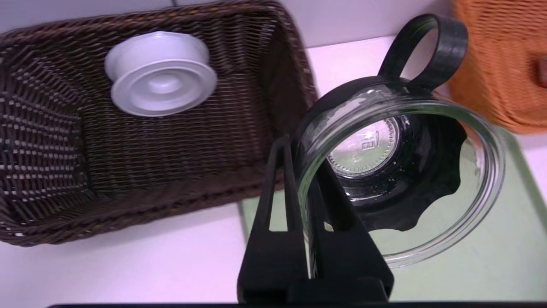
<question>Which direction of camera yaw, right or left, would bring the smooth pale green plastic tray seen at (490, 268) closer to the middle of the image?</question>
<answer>Right</answer>
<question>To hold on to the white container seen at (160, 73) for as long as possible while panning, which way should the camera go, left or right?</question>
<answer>Left</answer>
